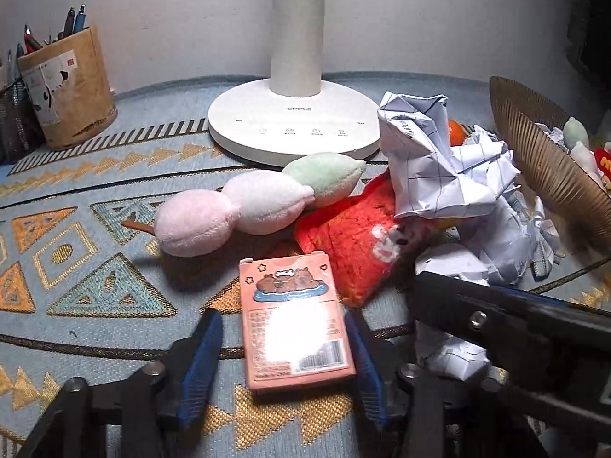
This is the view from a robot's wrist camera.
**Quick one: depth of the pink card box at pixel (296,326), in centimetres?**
Depth: 10.4 centimetres.

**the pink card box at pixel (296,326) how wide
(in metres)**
Somewhere near 0.039 metres.

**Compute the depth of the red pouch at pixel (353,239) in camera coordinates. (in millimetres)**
The camera is 127 millimetres from the red pouch at pixel (353,239).

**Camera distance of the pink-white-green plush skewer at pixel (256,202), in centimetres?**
Somewhere near 12.3 centimetres.

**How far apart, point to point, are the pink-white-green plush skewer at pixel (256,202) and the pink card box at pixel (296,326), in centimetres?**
5.5 centimetres or so.

